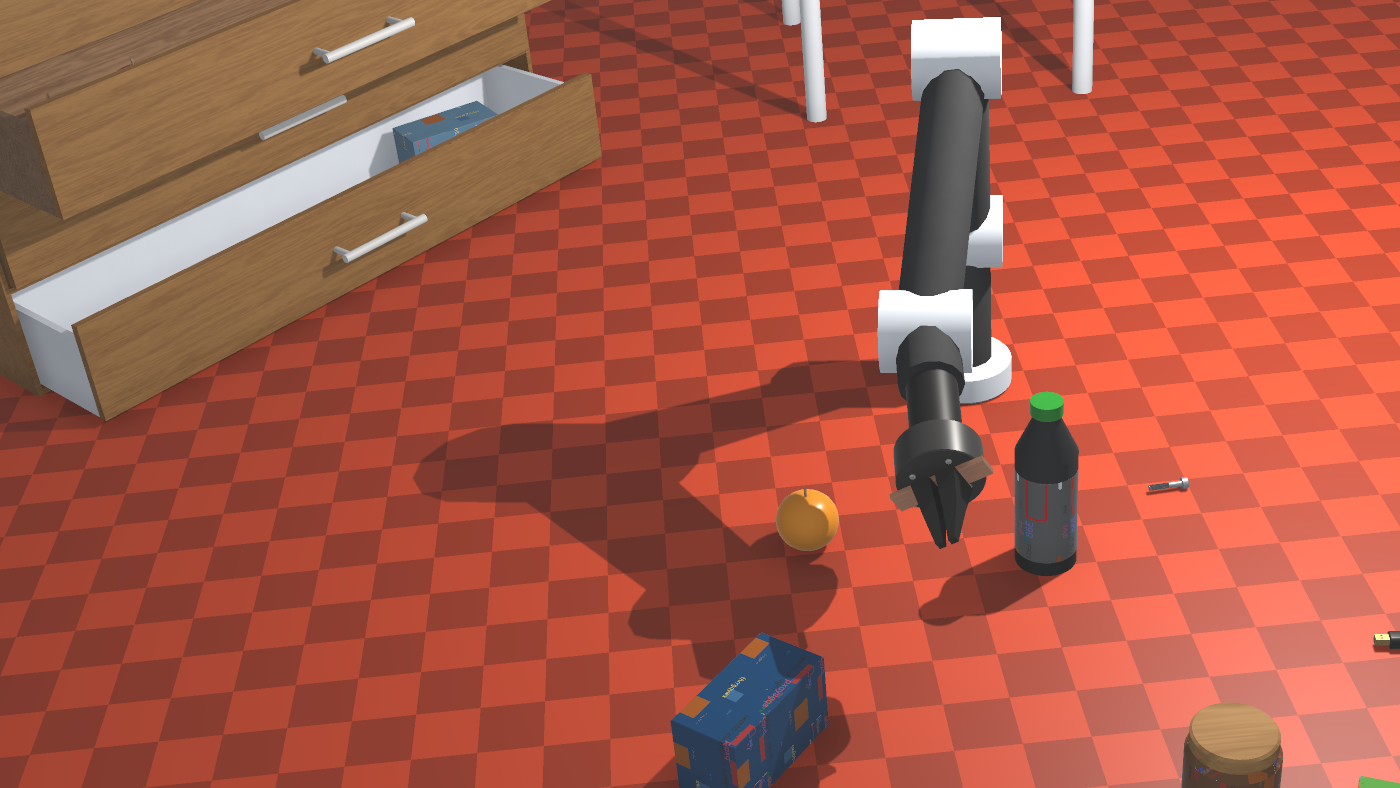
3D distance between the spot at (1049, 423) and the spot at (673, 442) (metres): 0.47
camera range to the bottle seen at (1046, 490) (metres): 1.68
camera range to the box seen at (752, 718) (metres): 1.49
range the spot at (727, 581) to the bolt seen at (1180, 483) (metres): 0.46
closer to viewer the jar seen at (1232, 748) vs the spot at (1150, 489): jar seen at (1232, 748)
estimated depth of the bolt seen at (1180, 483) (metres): 1.82
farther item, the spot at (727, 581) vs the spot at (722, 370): spot at (722, 370)
